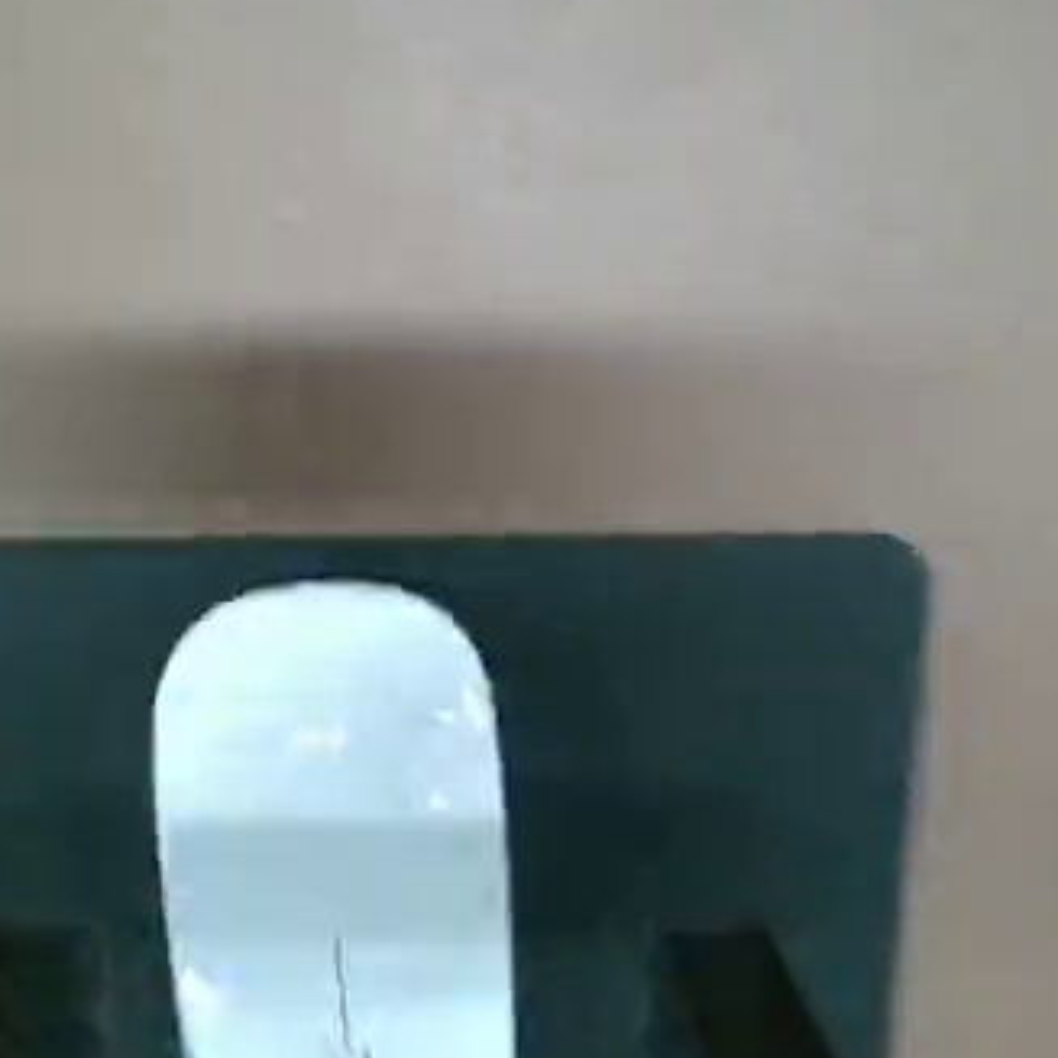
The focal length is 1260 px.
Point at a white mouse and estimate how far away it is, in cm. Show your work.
Location: (328, 774)
Opposite edges: (164, 889), (506, 866)
Size in pixels = sqrt((506 - 164)^2 + (889 - 866)^2) = 343 px
Real size: about 5.7 cm
Depth = focal length * real size / size in pixels = 1260 * 5.7 / 343 = 20.9 cm
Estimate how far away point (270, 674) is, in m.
0.203
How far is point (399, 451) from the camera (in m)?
0.221
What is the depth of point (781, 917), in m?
0.238
